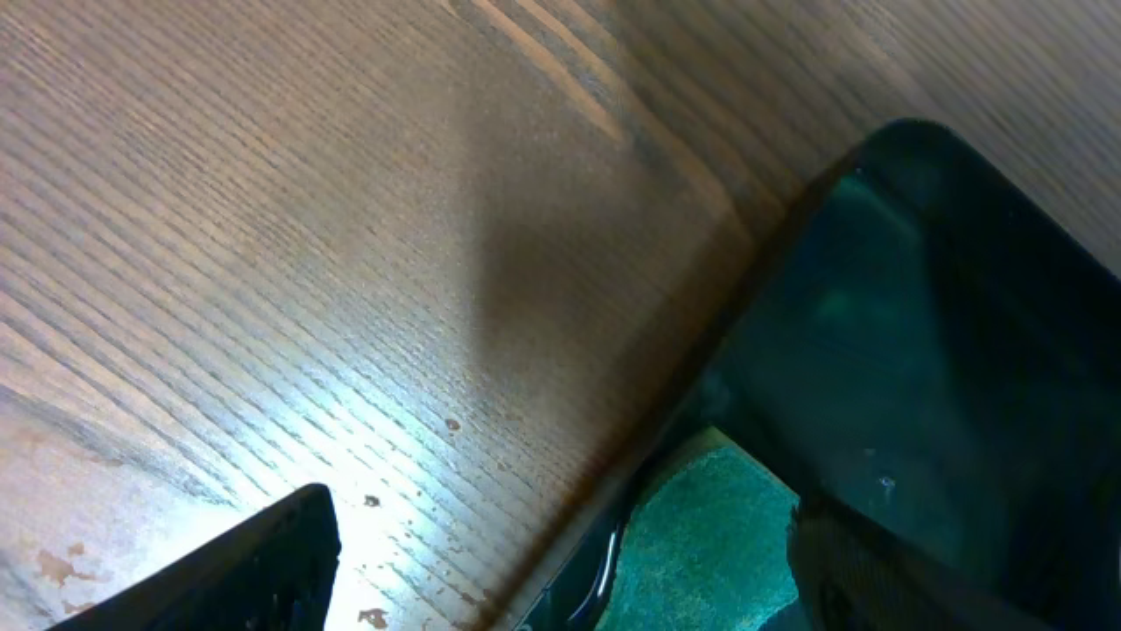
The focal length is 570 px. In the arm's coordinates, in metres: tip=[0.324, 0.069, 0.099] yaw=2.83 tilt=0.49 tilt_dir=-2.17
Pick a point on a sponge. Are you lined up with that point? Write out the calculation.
Sponge: at (703, 524)
Going straight down, the gripper lands at: (515, 413)
Offset right in the picture: about 0.059 m
Offset up in the picture: about -0.032 m
Picture right, in the arm's axes = (cos(yaw), sin(yaw)) = (cos(2.83), sin(2.83)) = (-0.952, 0.307)
Picture up, in the arm's axes = (-sin(yaw), cos(yaw)) = (-0.307, -0.952)
Move = offset right * picture right + offset up * picture up = 0.059 * (-0.952, 0.307) + (-0.032) * (-0.307, -0.952) = (-0.046, 0.049) m
New position = tip + move = (0.324, 0.069) + (-0.046, 0.049) = (0.278, 0.118) m
Length of the move = sqrt((-0.046)^2 + 0.049^2) = 0.067 m
Lined up (within 0.02 m)? 0.067 >= 0.02, so no
